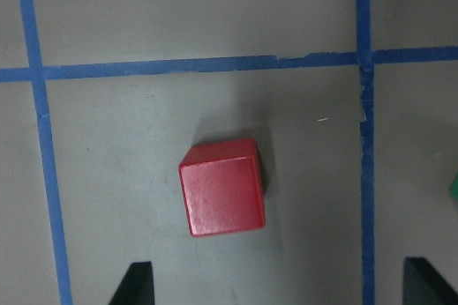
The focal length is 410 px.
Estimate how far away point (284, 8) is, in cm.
28.7
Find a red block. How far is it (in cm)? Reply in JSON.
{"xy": [220, 173], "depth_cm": 25.4}
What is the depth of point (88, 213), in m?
0.318
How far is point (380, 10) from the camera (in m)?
0.285
